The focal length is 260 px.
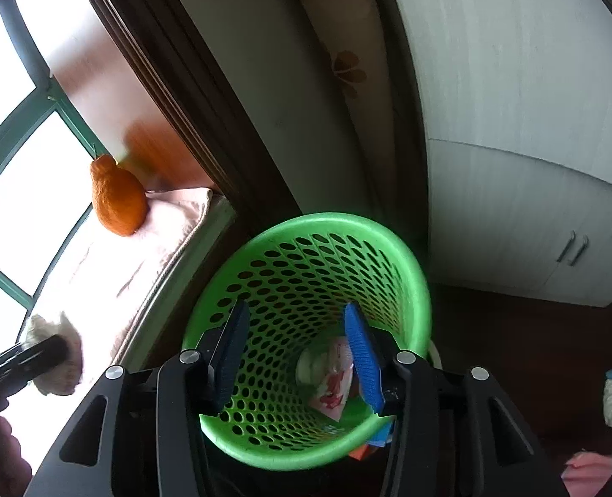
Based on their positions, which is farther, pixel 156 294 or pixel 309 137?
pixel 309 137

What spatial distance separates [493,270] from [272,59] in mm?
657

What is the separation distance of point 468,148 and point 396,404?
0.40 metres

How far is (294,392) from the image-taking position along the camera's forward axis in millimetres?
380

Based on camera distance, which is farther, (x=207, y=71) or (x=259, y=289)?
(x=259, y=289)

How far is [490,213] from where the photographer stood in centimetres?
40.3

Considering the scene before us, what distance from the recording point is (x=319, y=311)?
0.42 metres

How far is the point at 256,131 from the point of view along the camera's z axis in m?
0.32

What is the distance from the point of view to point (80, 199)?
2.196ft

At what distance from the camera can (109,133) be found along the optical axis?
0.32 m

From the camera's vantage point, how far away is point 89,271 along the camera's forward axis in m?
0.39

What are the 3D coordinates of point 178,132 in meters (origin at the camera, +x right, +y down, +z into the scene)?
(-0.140, -0.127, 0.242)

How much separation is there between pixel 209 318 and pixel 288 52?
1.414 ft

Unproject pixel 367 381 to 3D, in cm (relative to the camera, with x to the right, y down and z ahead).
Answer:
(2.2, 4.7, 8.2)

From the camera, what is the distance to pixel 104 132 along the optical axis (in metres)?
0.32

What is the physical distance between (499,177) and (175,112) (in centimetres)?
47.4

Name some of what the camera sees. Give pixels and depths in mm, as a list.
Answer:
- white cabinet (506, 180): 327 mm
- pink snack wrapper (333, 387): 362 mm
- basket (337, 220): 286 mm

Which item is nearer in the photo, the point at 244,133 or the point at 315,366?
the point at 244,133
